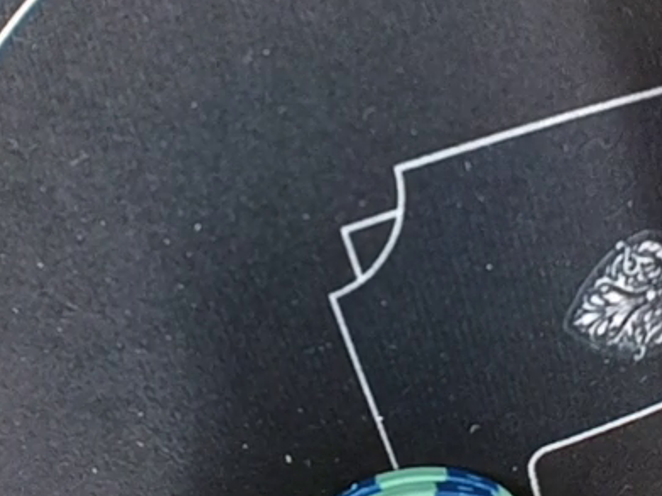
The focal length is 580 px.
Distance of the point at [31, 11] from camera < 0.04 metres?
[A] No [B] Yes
A

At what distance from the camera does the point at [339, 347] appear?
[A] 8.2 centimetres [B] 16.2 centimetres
A

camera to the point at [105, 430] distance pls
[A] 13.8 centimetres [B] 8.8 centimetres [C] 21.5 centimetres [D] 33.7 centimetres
B

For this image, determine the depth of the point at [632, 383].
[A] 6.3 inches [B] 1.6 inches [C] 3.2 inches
C

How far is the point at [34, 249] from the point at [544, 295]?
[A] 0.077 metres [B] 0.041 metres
A

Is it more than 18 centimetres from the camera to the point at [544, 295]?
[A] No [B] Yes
A

